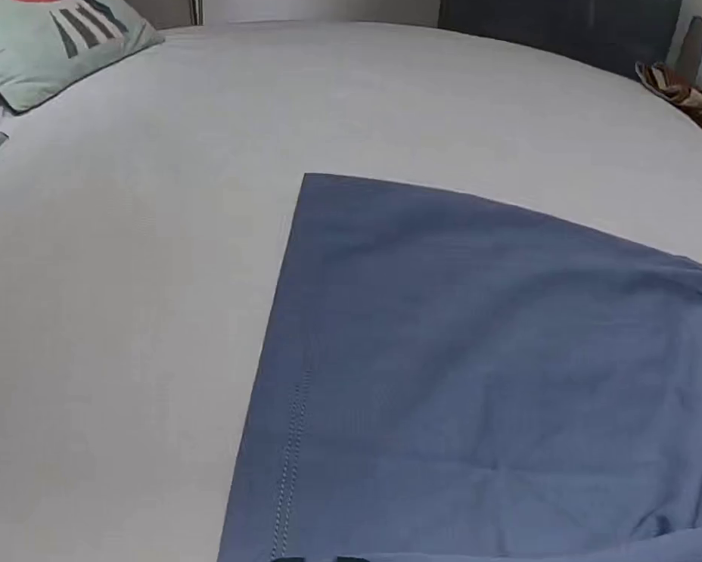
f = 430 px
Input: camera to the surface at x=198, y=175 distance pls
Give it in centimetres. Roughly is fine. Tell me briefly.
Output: The surface at x=198, y=175 lies at roughly 28 cm from the camera.
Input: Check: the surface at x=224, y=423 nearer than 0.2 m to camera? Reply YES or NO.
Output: YES.
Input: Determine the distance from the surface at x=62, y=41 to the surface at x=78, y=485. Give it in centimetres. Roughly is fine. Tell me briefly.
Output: The distance from the surface at x=62, y=41 to the surface at x=78, y=485 is 75 cm.
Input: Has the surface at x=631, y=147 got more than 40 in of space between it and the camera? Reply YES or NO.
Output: NO.
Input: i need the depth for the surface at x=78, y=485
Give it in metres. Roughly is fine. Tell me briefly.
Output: In this image, the depth of the surface at x=78, y=485 is roughly 0.12 m.
